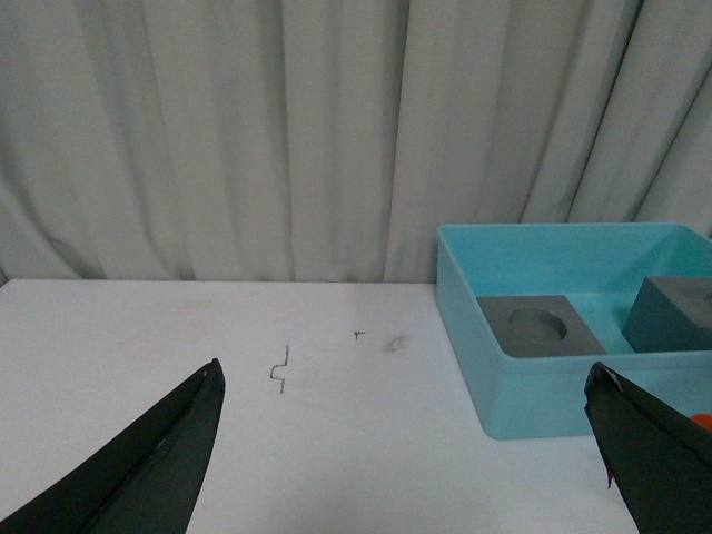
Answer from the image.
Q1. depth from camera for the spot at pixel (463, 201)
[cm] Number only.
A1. 53

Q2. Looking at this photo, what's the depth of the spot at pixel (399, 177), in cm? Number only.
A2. 50

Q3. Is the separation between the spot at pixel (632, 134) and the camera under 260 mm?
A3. No

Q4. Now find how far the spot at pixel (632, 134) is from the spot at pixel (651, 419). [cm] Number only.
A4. 51

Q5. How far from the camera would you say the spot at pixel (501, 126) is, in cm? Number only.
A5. 49

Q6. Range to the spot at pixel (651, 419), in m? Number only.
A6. 0.08

